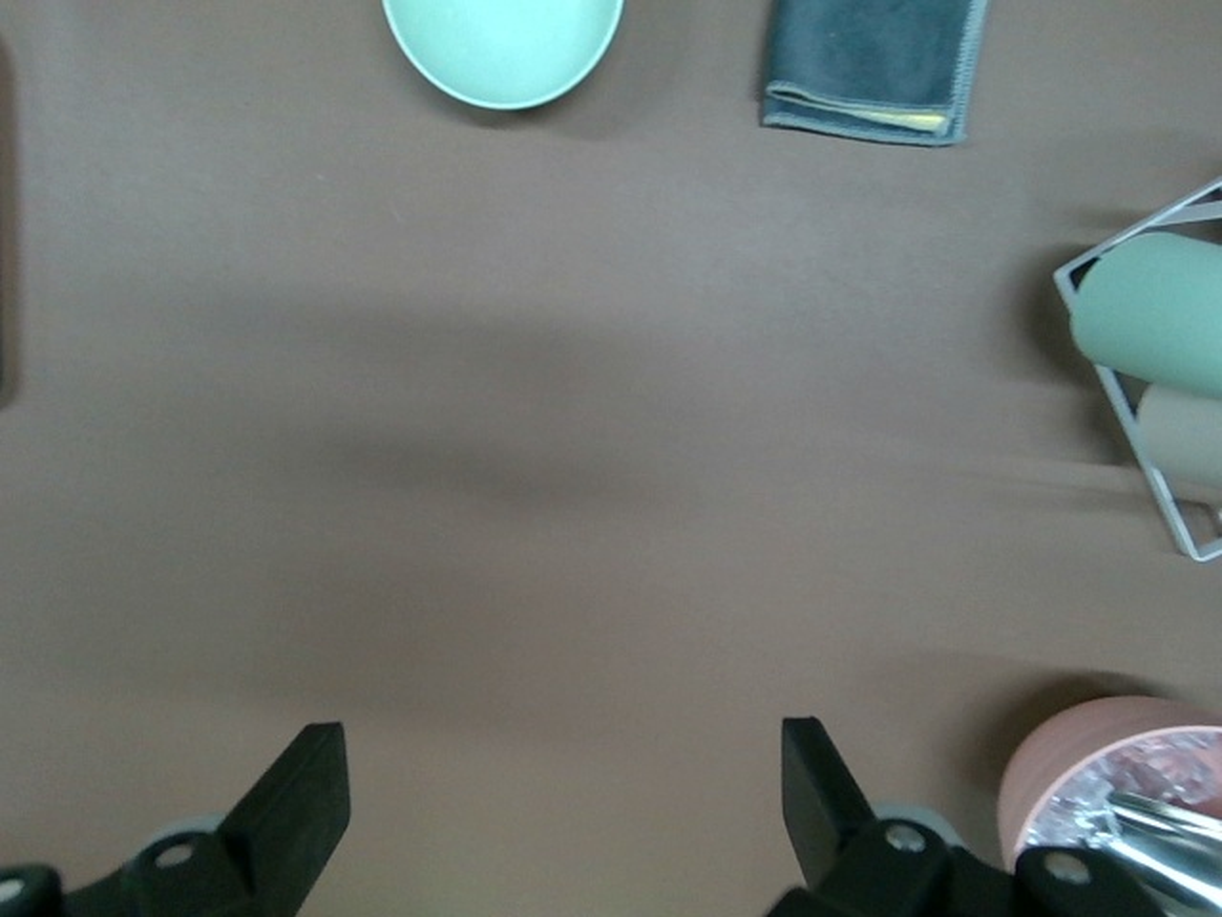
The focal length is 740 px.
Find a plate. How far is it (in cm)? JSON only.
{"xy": [489, 52], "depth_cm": 45.0}
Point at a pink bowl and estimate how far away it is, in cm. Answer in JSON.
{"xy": [1083, 734], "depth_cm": 47.8}
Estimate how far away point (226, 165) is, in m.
0.485
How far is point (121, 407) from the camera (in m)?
0.528
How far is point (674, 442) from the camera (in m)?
0.513
